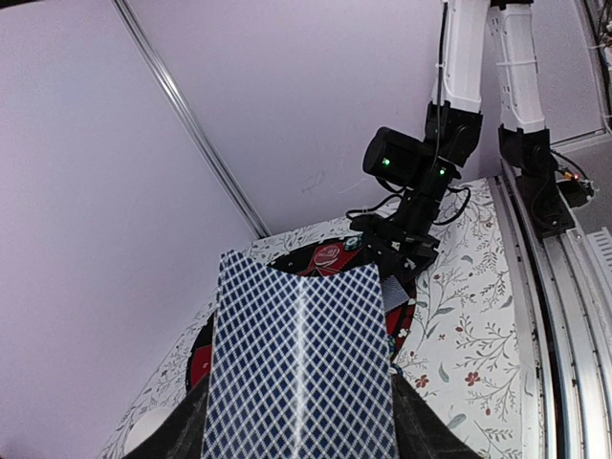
How far does the camera sit from the spot at <39, 189>?
51.2 centimeters.
Which is nearest the camera out of the spot at <473, 267> and the spot at <121, 194>?
The spot at <473, 267>.
Need depth of the spot at <361, 259> from the camera.
62.7 centimeters.
If I'm looking through this camera, how far away is the spot at <365, 436>?
7.1 centimeters.
Check whether the distance from the camera to the spot at <545, 50> is below 30 centimeters.
No.
Range to the spot at <161, 208>?
76.9 centimeters.
